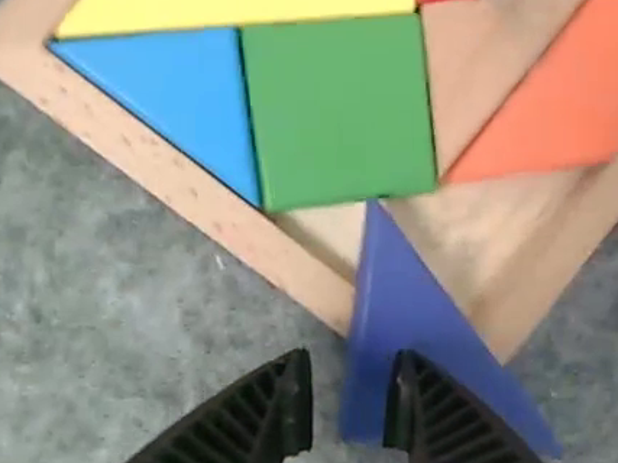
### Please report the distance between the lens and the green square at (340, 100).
It's roughly 132 millimeters from the lens.

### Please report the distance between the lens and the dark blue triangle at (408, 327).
It's roughly 134 millimeters from the lens.

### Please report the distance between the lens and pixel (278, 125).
It's roughly 131 millimeters from the lens.

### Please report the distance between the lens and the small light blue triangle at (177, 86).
It's roughly 130 millimeters from the lens.

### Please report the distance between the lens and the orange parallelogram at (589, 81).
It's roughly 136 millimeters from the lens.

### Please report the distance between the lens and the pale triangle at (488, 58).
It's roughly 134 millimeters from the lens.

